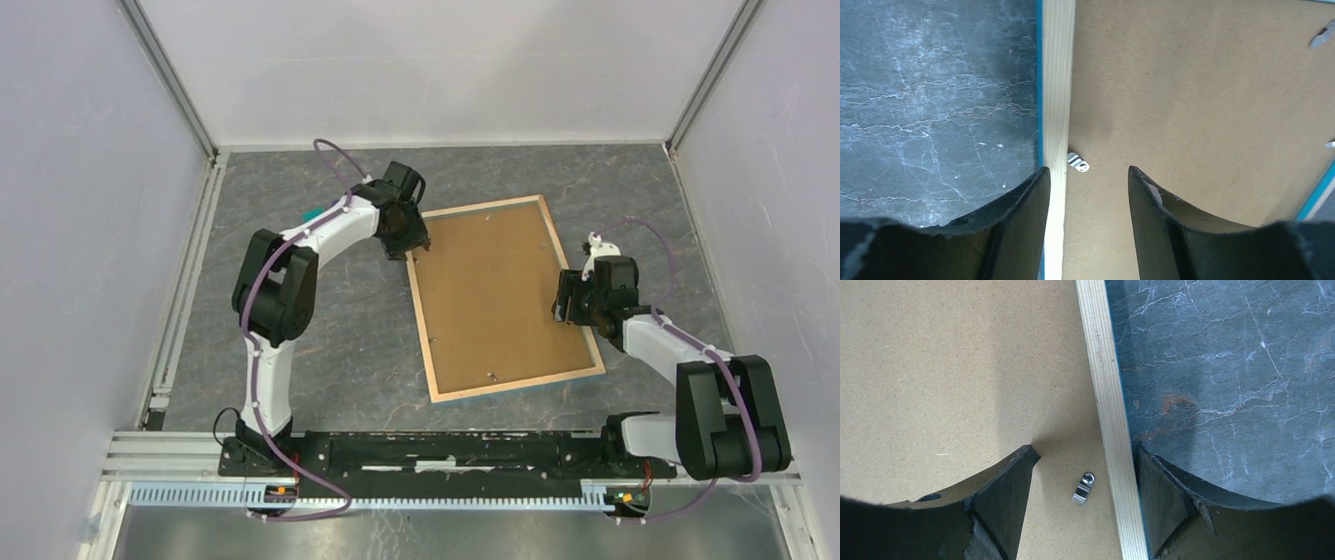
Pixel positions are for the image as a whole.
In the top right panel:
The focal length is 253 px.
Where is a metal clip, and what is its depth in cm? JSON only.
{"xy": [1078, 163], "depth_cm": 17.1}
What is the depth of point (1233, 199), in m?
0.252
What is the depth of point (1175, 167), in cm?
20.3
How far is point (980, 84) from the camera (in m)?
0.137
